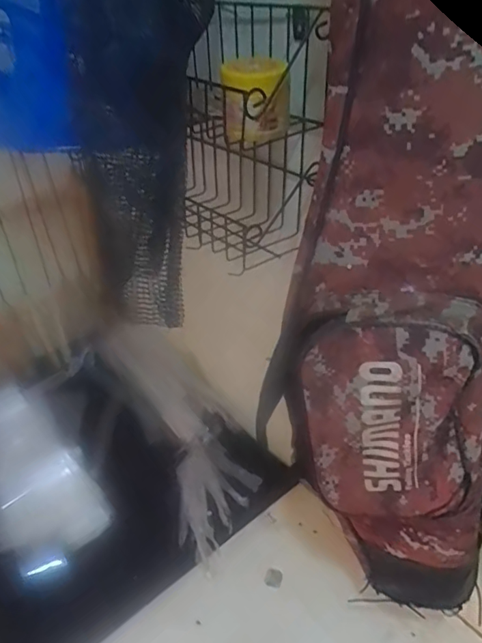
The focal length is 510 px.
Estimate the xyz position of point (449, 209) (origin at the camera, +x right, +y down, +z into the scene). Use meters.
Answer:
(0.147, -0.079, 0.362)

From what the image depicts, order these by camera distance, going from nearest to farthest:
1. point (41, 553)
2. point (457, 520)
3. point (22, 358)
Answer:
point (457, 520)
point (41, 553)
point (22, 358)

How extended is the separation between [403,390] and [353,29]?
268 mm

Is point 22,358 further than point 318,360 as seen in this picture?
Yes

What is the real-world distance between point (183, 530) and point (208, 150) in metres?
0.54

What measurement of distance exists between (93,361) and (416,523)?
0.77 metres

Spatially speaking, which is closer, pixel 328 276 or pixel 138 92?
pixel 328 276

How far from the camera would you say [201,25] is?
546 millimetres

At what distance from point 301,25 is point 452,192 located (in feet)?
0.97

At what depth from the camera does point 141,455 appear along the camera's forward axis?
3.123ft

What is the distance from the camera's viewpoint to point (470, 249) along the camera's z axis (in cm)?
37.1

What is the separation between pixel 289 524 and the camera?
785mm

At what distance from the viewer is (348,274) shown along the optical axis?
0.42m

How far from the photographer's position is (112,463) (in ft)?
3.10

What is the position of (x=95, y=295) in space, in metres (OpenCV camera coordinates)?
(-0.359, -0.065, 1.254)

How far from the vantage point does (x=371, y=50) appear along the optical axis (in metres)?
0.34

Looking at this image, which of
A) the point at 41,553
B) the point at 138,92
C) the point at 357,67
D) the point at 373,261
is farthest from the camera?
the point at 41,553

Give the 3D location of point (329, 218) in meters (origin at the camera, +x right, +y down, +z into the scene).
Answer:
(0.070, -0.082, 0.406)

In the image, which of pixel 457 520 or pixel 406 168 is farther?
pixel 457 520

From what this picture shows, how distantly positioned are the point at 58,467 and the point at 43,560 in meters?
0.15

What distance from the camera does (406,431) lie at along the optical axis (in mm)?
442

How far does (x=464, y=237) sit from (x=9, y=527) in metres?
0.75

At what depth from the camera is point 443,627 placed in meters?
0.65
